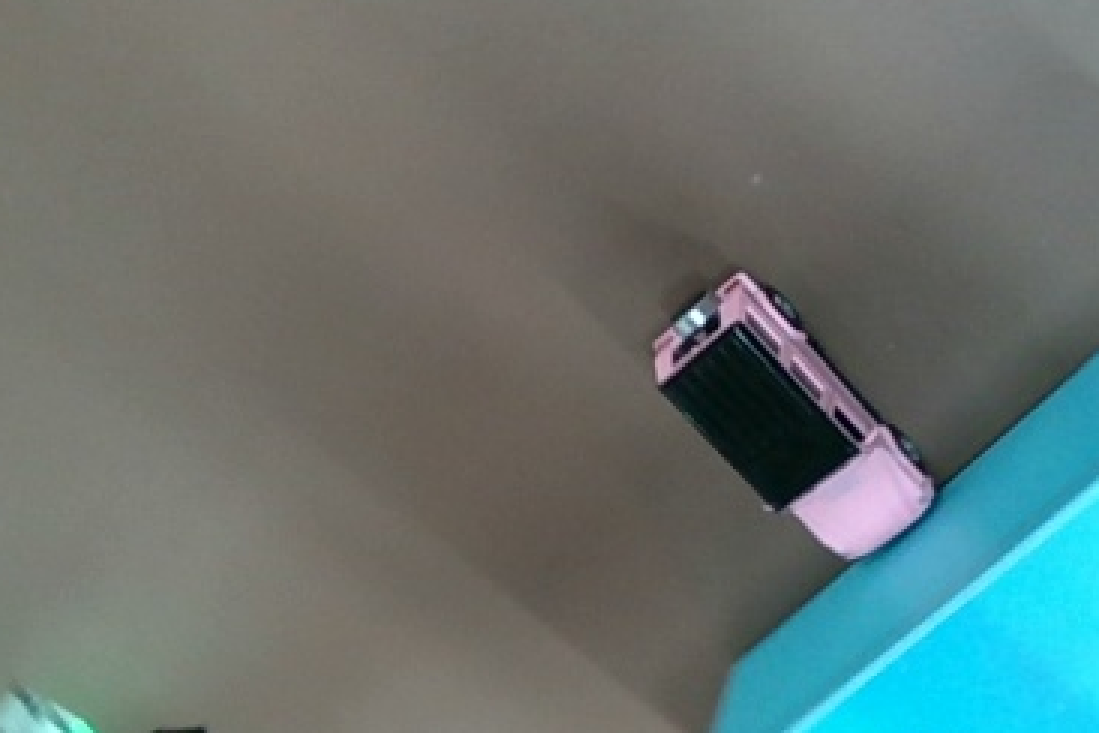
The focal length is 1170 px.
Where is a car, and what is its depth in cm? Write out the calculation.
Position in the image: (737, 361)
Endpoints: (689, 308), (897, 534)
Size in the image = sqrt((897 - 689)^2 + (534 - 308)^2) = 307 px
Physical size: about 12.4 cm
Depth = focal length * physical size / size in the image = 1170 * 12.4 / 307 = 47.3 cm
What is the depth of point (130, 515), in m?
0.56
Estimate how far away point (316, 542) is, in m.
0.55
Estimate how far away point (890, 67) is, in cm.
43.9
